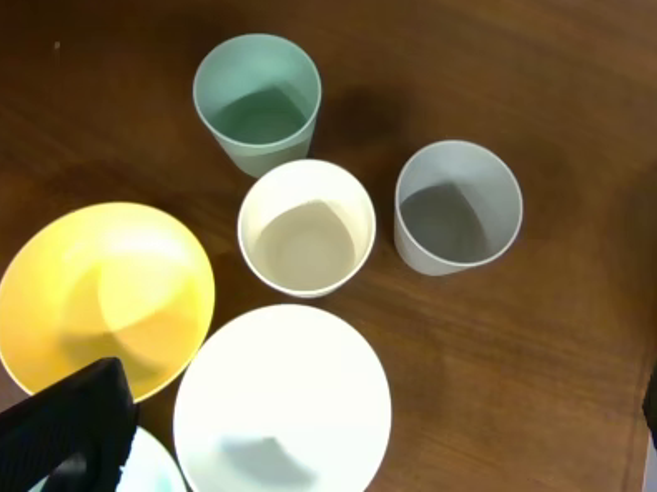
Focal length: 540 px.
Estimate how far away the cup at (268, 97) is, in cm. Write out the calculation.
Actual size ≈ 8.2 cm
Endpoints: (209, 127), (317, 73)
Apparent size = √((317 - 209)² + (127 - 73)²) = 121 px
Depth = focal length · actual size / apparent size = 540 · 8.2 / 121 = 36.6 cm
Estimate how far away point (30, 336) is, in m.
0.317
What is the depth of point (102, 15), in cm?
43.0
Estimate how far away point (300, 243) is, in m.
0.378
